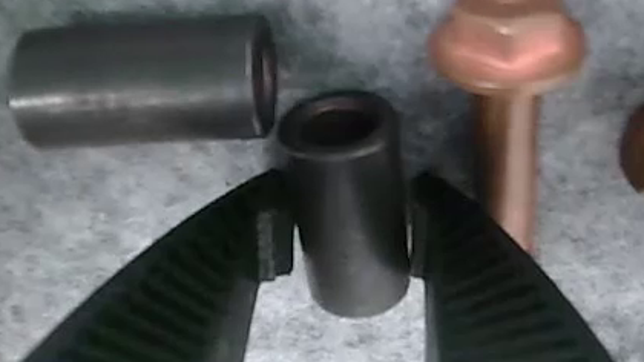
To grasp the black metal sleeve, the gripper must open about 0.02 m.
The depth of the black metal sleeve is 0.09 m.
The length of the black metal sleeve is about 0.04 m.
